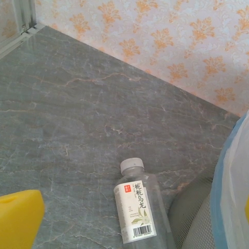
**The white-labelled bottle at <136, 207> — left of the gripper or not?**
Yes

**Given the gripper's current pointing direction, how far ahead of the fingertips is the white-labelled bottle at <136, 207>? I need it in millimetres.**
149

